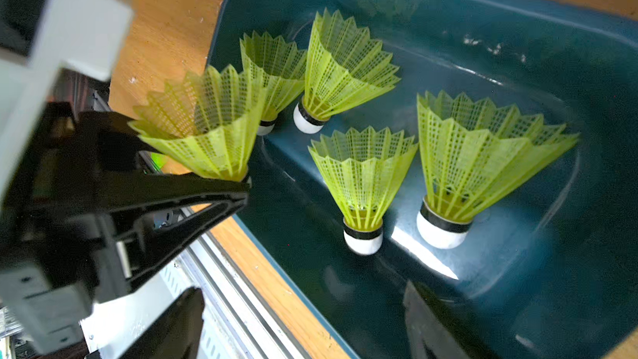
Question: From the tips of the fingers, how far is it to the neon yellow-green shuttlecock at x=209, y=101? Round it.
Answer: 11 centimetres

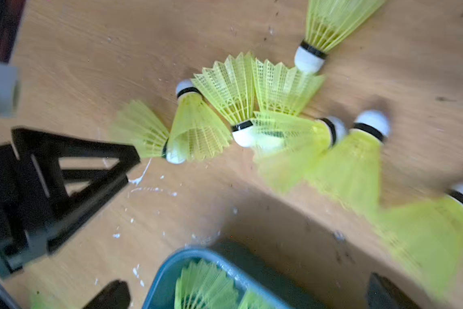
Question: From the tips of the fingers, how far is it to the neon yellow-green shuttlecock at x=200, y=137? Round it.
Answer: 19 centimetres

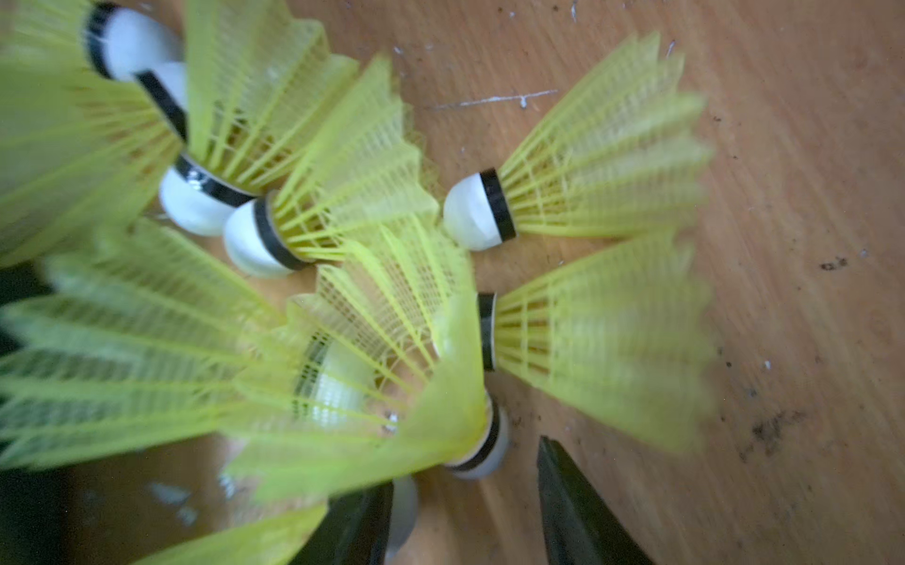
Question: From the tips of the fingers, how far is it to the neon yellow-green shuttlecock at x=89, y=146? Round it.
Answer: 16 centimetres

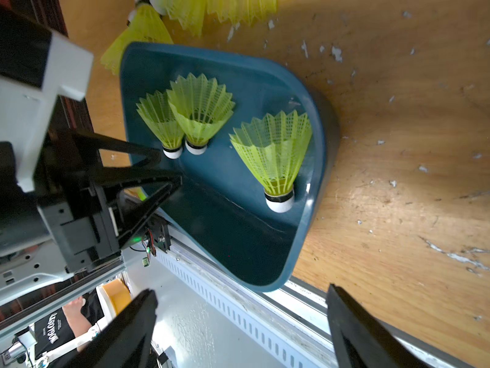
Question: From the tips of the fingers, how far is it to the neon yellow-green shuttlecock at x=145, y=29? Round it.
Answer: 28 centimetres

